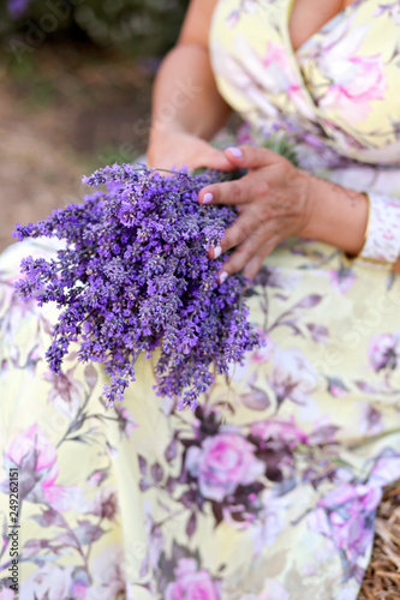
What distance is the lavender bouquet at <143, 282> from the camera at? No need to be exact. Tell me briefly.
Around 803mm.
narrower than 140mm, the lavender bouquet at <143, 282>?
no
